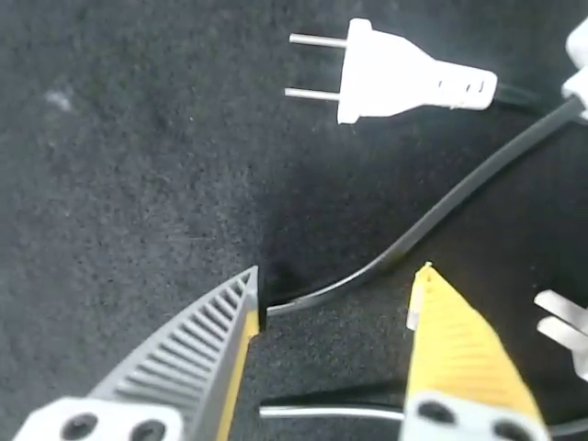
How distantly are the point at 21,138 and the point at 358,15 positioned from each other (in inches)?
3.99

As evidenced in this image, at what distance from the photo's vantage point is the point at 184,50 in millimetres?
113

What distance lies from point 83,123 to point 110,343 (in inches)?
2.79

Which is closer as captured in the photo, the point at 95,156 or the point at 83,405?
the point at 83,405

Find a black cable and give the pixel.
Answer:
[432,221]

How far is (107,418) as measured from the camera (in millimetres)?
70

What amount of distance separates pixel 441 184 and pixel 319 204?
0.114 ft

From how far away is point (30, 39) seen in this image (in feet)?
0.377

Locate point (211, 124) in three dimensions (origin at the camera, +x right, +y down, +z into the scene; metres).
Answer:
(-0.020, -0.026, 0.118)

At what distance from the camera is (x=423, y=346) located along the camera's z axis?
0.295ft

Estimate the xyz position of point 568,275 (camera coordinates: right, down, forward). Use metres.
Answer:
(0.084, 0.018, 0.123)

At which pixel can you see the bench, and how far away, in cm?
(139, 138), 12.0 cm

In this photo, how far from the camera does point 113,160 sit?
0.401ft

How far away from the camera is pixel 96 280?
0.436 feet

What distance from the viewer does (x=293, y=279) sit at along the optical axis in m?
0.128

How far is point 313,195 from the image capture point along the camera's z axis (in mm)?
121

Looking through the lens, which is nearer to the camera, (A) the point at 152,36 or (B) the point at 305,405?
(A) the point at 152,36

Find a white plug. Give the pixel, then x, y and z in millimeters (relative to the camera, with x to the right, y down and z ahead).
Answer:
[395,74], at (27, -34, 101)

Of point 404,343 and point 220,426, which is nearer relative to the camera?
point 220,426

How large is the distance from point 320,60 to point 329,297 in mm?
69
